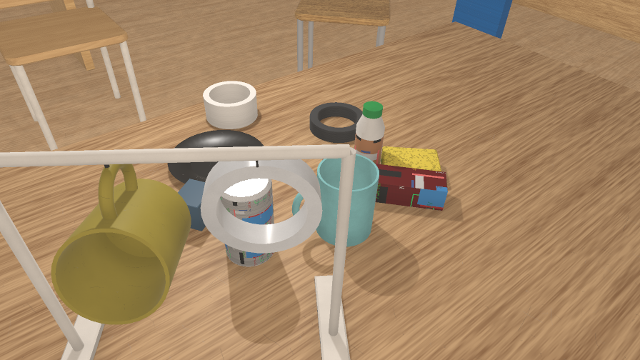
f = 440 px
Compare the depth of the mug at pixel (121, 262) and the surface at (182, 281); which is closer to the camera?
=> The mug at pixel (121, 262) is closest.
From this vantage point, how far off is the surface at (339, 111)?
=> 864 mm or so.
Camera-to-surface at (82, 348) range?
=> Depth: 474 mm.
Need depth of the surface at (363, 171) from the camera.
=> The surface at (363, 171) sits about 615 mm away.
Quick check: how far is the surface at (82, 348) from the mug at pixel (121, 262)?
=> It's about 143 mm.
